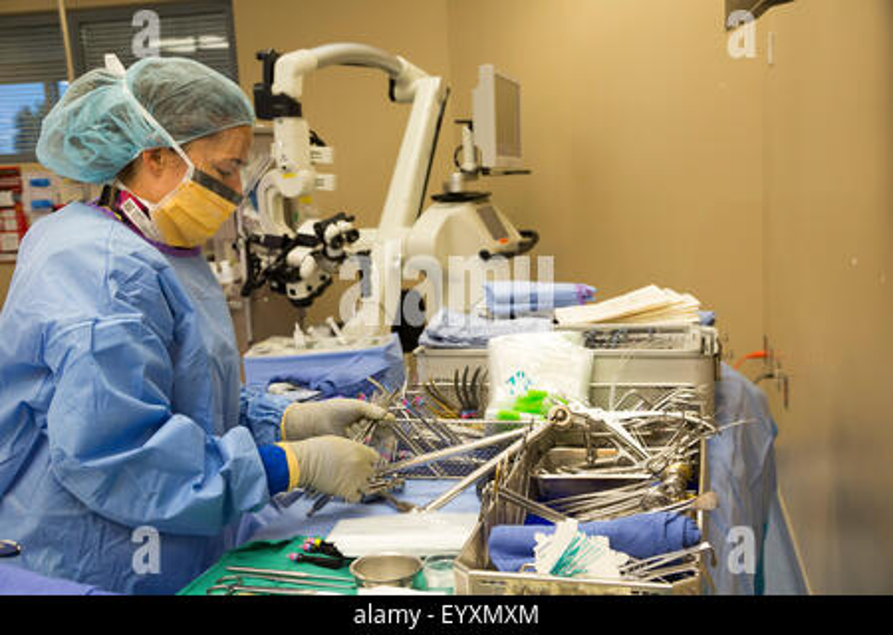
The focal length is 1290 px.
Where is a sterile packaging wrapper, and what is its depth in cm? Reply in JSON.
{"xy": [538, 368], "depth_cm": 185.5}
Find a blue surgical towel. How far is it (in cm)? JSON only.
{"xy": [616, 532], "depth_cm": 140.5}
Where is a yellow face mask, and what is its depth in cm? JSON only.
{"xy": [193, 209], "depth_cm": 171.6}
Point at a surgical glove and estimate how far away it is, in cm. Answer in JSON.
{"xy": [328, 417], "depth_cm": 181.6}
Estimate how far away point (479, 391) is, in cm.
199.0
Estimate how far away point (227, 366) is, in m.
1.73
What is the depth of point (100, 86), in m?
1.75
